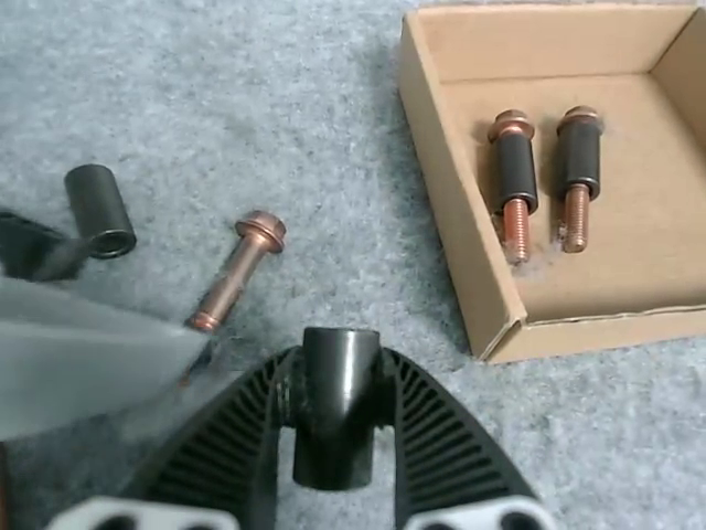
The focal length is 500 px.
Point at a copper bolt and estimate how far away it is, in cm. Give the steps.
Location: (260, 231)
Edge pixels: (213, 331), (270, 213)
Apparent span = sqrt((270 - 213)^2 + (331 - 213)^2) = 131 px
True span: about 4.9 cm
Depth = focal length * true span / apparent span = 500 * 4.9 / 131 = 18.7 cm
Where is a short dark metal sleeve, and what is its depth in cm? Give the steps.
Location: (96, 203)
Edge pixels: (83, 166), (115, 256)
Apparent span = sqrt((115 - 83)^2 + (256 - 166)^2) = 96 px
True span: about 3.7 cm
Depth = focal length * true span / apparent span = 500 * 3.7 / 96 = 19.3 cm
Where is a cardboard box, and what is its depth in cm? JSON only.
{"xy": [477, 61], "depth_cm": 24.7}
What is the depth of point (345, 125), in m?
0.23
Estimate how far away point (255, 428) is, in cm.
9.6
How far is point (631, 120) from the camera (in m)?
0.25
